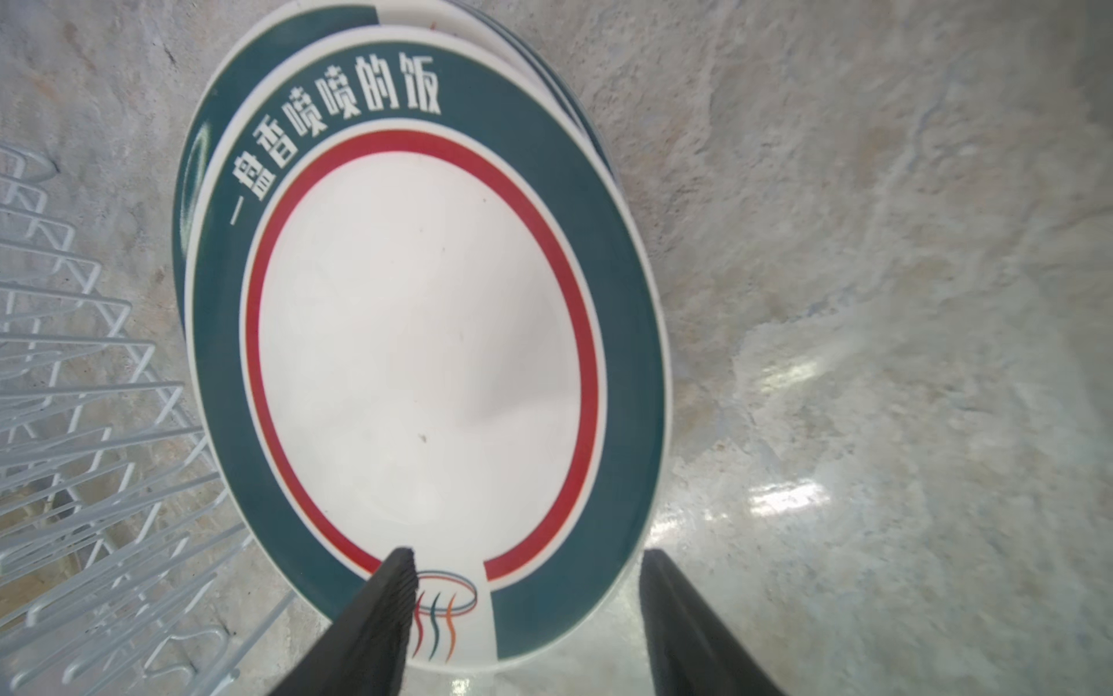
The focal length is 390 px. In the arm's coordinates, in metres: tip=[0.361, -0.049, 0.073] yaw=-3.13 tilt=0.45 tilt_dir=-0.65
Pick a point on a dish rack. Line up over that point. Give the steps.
Dish rack: at (122, 525)
Spot straight below the gripper: (549, 518)
Error right in the picture ≈ -0.348 m
Error up in the picture ≈ -0.111 m
Picture right, in the arm's axes = (cos(yaw), sin(yaw)) = (cos(-3.13), sin(-3.13)) = (-1.000, -0.012)
Picture up, in the arm's axes = (-sin(yaw), cos(yaw)) = (0.012, -1.000)
Move = error right × picture right + error up × picture up = -0.348 × (-1.000, -0.012) + (-0.111) × (0.012, -1.000) = (0.347, 0.115) m
Goal = tip + move = (0.361, -0.049) + (0.347, 0.115) = (0.708, 0.066) m
Length of the move = √(0.347² + 0.115²) = 0.366 m
Already lined up (within 0.02 m)? 0.366 ≥ 0.02, so no
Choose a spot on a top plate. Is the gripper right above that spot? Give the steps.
Top plate: at (430, 368)
Spot straight below the gripper: (549, 518)
Error right in the picture ≈ -0.047 m
Error up in the picture ≈ 0.036 m
Picture right, in the arm's axes = (cos(yaw), sin(yaw)) = (cos(-3.13), sin(-3.13)) = (-1.000, -0.012)
Picture up, in the arm's axes = (-sin(yaw), cos(yaw)) = (0.012, -1.000)
Move = error right × picture right + error up × picture up = -0.047 × (-1.000, -0.012) + 0.036 × (0.012, -1.000) = (0.047, -0.035) m
Goal = tip + move = (0.361, -0.049) + (0.047, -0.035) = (0.408, -0.084) m
Length of the move = √(0.047² + (-0.035)²) = 0.059 m
Lined up (within 0.02 m)? 0.059 ≥ 0.02, so no
